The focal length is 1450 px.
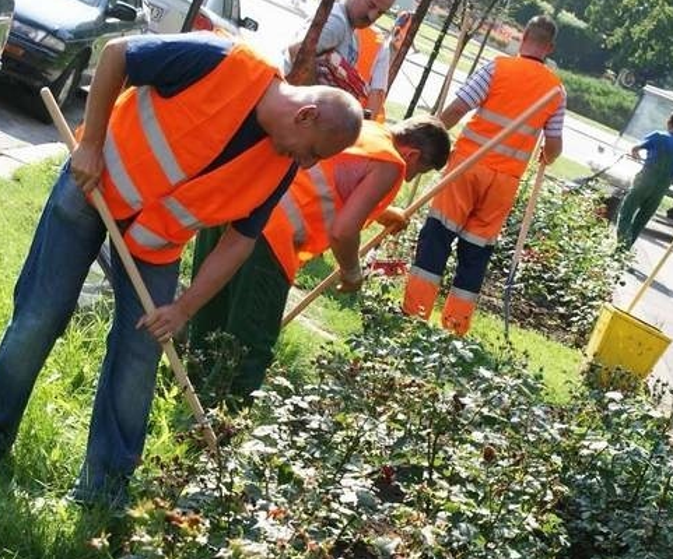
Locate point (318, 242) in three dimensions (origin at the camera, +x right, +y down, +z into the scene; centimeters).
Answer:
(-8, -15, 605)

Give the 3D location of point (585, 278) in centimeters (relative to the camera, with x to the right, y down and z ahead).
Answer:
(216, -1, 1257)

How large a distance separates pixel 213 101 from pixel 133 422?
3.47ft

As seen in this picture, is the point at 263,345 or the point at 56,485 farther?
the point at 263,345

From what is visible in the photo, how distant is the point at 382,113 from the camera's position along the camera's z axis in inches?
361

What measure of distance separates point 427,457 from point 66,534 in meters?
1.45

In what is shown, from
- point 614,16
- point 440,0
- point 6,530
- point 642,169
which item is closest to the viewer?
point 6,530

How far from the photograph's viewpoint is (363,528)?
4.62m

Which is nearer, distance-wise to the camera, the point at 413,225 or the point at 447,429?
the point at 447,429

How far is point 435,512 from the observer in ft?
15.5

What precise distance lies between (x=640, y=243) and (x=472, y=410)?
17.5 m

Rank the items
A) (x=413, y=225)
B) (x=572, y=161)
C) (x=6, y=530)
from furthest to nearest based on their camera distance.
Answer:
(x=572, y=161), (x=413, y=225), (x=6, y=530)

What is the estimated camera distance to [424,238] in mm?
8765

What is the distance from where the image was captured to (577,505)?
18.7 feet

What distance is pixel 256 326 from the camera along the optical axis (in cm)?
597

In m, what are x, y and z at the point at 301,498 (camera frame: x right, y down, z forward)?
(-0.10, 0.61, 4.03)

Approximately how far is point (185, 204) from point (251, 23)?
13051mm

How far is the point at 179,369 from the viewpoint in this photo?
4676 millimetres

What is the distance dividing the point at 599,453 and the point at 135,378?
2064 millimetres

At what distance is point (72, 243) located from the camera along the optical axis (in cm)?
448

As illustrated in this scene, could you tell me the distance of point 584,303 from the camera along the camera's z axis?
12142mm

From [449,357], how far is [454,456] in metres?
0.96

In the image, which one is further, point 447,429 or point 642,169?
point 642,169
